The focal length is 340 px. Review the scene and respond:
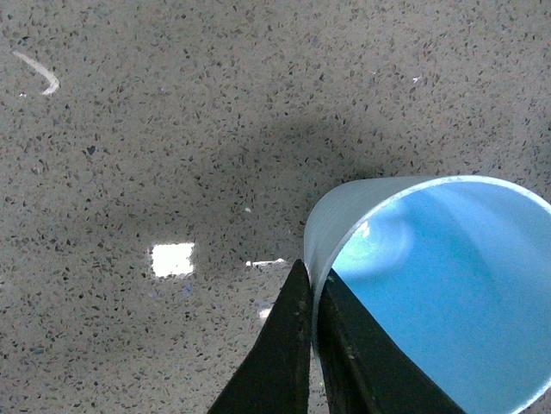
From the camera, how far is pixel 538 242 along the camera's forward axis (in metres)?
0.10

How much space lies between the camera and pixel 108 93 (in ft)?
0.51

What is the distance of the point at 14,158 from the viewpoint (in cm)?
15.0

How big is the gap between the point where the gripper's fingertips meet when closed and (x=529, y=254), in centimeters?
6.9

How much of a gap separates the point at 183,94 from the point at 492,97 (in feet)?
0.55

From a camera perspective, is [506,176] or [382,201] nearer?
[382,201]

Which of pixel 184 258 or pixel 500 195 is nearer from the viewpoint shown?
pixel 500 195

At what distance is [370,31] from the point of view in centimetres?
17.4

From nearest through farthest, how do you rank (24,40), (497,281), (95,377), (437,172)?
(497,281) → (24,40) → (95,377) → (437,172)

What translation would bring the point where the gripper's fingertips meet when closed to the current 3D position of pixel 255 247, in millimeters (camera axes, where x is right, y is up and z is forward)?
(-20, 0, 73)

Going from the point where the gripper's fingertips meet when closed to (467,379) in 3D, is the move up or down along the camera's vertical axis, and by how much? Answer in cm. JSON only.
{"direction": "down", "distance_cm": 3.5}

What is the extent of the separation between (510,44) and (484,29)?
19mm

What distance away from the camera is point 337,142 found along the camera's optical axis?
0.18 meters

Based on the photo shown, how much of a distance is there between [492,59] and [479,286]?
135 millimetres

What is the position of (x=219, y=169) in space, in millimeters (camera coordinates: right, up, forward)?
(-27, 21, 167)

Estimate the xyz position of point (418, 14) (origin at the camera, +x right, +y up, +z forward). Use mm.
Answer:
(75, 103, 178)

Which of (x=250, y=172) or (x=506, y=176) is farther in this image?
(x=506, y=176)

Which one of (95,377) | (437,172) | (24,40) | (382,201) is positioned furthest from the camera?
(437,172)

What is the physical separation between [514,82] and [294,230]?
150 millimetres

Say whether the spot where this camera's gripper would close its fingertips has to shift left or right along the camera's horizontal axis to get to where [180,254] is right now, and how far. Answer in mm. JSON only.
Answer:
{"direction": "left", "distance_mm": 57}

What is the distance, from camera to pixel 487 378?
0.11 meters

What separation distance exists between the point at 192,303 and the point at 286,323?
0.11 meters

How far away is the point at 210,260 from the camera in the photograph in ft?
0.56

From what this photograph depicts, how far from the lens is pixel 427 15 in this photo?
7.04 inches

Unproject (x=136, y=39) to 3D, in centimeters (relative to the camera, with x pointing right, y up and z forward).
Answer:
(-6.3, 7.8, 15.5)

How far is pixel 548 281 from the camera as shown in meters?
0.10

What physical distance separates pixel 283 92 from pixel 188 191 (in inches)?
2.65
